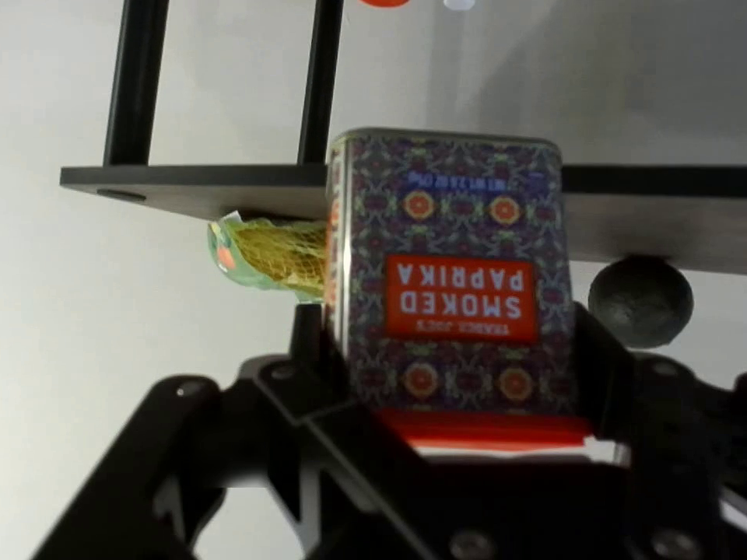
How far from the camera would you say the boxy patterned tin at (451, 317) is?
The depth is 13.2 centimeters.
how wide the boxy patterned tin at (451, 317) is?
It's about 5.9 centimeters across.
